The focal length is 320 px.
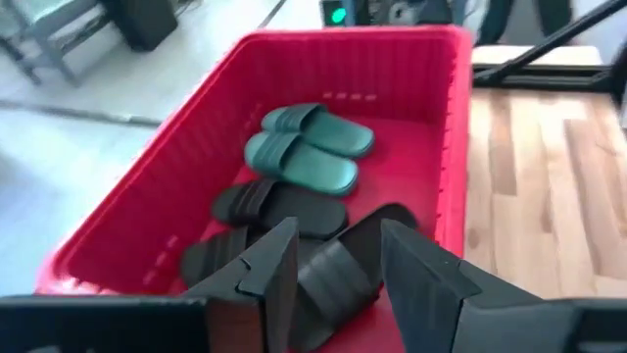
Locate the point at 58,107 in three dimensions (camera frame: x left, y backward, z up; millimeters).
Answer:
(2363, -2877, 664)

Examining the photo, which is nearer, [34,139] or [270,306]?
[270,306]

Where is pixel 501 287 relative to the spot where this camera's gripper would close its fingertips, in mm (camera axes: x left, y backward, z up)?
(-25, 50, -2)

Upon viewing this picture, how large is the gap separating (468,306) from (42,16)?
4058mm

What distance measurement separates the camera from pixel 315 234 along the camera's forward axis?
1.669 ft

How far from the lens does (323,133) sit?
2.182ft

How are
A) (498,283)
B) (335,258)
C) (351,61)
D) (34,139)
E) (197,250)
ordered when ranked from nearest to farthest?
(498,283)
(335,258)
(197,250)
(351,61)
(34,139)

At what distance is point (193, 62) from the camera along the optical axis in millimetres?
3006

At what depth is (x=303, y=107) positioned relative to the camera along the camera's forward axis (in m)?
0.69

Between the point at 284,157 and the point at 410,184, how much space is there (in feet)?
0.80

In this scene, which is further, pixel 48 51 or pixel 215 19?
pixel 215 19

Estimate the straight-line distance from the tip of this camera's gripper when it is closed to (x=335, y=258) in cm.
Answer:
31.6

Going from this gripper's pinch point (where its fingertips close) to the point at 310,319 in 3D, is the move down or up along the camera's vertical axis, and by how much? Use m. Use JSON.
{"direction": "down", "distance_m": 0.163}

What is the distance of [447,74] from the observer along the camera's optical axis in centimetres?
55.8

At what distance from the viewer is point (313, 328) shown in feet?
1.35

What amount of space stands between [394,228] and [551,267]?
487 mm

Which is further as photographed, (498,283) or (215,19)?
(215,19)

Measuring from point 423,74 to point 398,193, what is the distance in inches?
9.09

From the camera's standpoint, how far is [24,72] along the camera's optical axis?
323.9cm

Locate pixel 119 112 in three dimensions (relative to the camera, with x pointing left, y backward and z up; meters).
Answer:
(1.653, -2.642, 0.567)

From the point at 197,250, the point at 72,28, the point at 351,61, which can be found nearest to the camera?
the point at 197,250

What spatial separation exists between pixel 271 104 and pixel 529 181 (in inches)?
21.24

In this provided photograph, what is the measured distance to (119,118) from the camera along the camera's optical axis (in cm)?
257.8

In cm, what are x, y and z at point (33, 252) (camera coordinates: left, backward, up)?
(162.9, -181.2, -41.9)

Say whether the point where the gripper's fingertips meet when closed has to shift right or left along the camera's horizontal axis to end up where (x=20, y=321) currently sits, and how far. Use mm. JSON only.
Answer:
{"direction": "left", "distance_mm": 44}

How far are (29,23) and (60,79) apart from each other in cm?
59.1

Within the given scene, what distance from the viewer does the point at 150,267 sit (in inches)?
18.66
